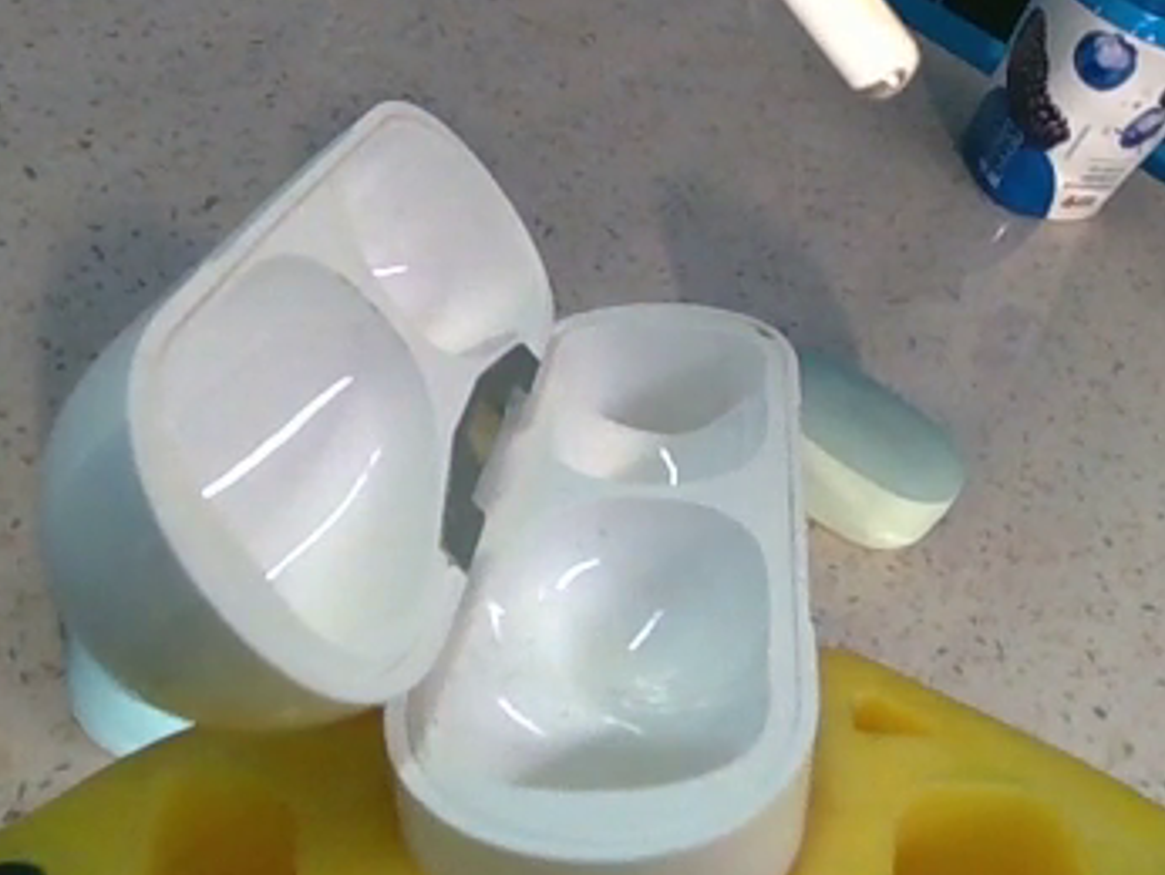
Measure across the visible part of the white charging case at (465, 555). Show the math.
Real size ≈ 3.9 cm
Edges: (145, 314), (803, 810)
Apparent size = √((803 − 145)² + (810 − 314)²) = 824 px
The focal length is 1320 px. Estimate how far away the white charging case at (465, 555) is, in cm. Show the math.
Depth = focal length × real size ÷ apparent size = 1320 × 3.9 ÷ 824 = 6.2 cm
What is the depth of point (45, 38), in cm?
39.5
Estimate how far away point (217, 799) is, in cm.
6.8
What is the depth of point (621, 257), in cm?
41.0
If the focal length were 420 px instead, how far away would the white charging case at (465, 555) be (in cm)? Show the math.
Depth = focal length × real size ÷ apparent size = 420 × 3.9 ÷ 824 = 2.0 cm
